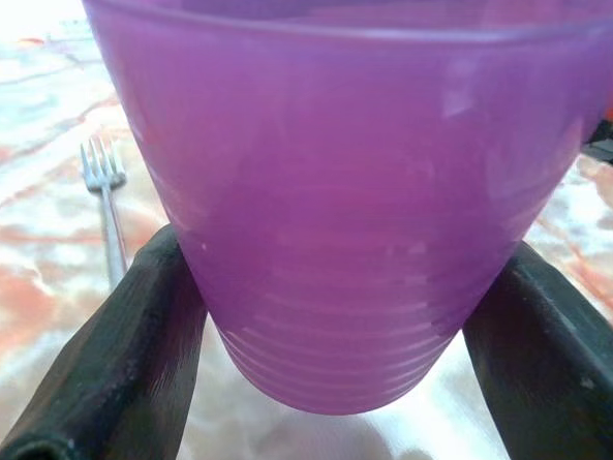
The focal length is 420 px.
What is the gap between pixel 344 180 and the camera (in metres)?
0.05

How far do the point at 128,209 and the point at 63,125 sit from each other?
6.30 inches

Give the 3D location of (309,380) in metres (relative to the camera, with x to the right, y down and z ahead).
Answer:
(0.001, 0.028, 0.078)

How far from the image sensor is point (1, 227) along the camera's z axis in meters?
0.22

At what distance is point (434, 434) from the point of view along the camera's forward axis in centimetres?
12.9

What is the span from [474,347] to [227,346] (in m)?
0.05

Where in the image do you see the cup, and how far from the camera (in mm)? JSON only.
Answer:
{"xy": [350, 203], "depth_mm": 54}

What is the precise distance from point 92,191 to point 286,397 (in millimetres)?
207

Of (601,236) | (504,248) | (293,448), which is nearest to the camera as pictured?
(504,248)

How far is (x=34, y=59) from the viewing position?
20.54 inches

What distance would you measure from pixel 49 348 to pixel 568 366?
0.17 metres

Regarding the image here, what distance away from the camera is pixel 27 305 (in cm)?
17.2

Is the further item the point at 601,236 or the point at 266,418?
the point at 601,236

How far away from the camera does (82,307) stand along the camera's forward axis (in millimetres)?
172

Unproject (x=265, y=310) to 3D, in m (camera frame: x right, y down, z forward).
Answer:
(-0.006, 0.012, 0.065)

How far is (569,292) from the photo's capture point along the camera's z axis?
6.6 cm

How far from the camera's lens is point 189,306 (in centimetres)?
7.3
